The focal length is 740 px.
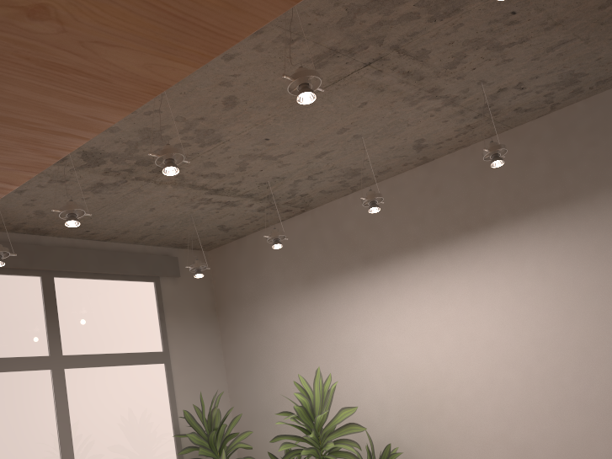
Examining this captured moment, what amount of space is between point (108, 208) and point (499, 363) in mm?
2855

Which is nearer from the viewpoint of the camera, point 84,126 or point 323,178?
point 84,126

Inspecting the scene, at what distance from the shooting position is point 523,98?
4.47m

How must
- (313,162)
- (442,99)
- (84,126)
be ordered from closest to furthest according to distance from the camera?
(84,126) < (442,99) < (313,162)

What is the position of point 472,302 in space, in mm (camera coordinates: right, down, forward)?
(1121, 491, 4968)

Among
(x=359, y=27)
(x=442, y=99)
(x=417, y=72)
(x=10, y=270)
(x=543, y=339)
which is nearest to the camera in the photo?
(x=359, y=27)

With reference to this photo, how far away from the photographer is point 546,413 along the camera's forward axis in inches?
179

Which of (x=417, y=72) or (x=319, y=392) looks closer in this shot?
(x=417, y=72)

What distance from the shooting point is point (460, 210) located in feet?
16.8

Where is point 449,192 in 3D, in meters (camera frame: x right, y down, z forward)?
(0.99, -0.25, 5.18)

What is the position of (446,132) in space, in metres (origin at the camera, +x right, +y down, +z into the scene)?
(0.89, -0.60, 4.81)

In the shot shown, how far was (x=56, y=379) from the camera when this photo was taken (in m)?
5.28

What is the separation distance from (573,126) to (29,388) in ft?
13.1

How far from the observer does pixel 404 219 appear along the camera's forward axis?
213 inches

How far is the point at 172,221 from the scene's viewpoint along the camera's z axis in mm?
5746

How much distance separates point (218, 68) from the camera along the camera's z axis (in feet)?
11.7

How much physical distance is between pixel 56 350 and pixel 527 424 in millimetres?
3331

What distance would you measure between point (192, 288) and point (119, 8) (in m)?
5.06

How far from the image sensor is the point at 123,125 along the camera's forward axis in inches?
157

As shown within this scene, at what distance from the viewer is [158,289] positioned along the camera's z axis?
6218 mm

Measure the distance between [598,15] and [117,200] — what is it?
123 inches

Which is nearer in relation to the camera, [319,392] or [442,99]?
[442,99]

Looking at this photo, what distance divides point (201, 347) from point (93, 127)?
4.50 meters
